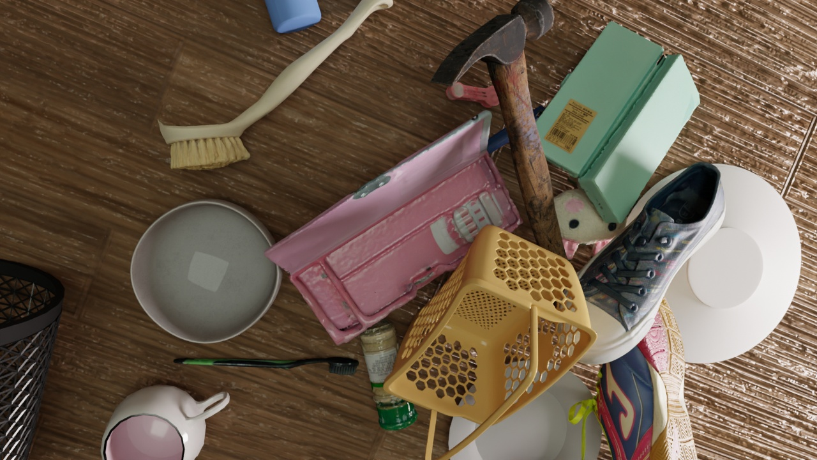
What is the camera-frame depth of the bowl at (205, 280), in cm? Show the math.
Opposite edges: (130, 273), (281, 273)
True size across the line of sight ≈ 14.6 cm
Apparent size = 281 - 130 = 151 px
Focal length ≈ 590 px
Distance = focal length · true size / apparent size = 590 · 14.6 / 151 = 57.0 cm
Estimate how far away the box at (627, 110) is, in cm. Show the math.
Opposite edges: (679, 54), (587, 196)
True size across the line of sight ≈ 17.3 cm
Apparent size = √((679 - 587)² + (196 - 54)²) = 169 px
Distance = focal length · true size / apparent size = 590 · 17.3 / 169 = 60.4 cm
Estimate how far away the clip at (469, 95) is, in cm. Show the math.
Opposite edges: (445, 91), (498, 98)
True size across the line of sight ≈ 5.5 cm
Apparent size = √((498 - 445)² + (98 - 91)²) = 53 px
Distance = focal length · true size / apparent size = 590 · 5.5 / 53 = 61.2 cm
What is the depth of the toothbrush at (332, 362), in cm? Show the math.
Opposite edges: (173, 362), (358, 362)
True size across the line of sight ≈ 19.1 cm
Apparent size = 358 - 173 = 185 px
Distance = focal length · true size / apparent size = 590 · 19.1 / 185 = 60.9 cm
